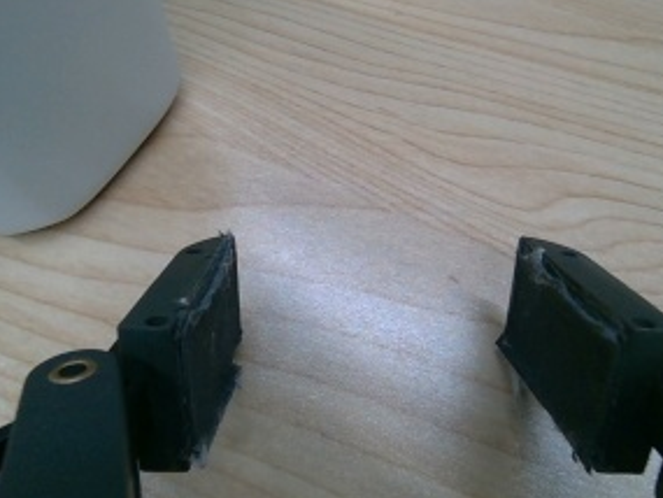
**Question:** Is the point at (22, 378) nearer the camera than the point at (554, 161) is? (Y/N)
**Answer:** Y.

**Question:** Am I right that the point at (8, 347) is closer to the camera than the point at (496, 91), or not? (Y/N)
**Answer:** Y.

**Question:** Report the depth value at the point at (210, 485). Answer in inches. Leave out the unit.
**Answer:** 3.7

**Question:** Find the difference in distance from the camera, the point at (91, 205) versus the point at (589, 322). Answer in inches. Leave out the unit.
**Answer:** 2.1

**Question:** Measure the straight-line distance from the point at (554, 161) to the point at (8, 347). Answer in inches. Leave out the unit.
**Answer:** 5.3

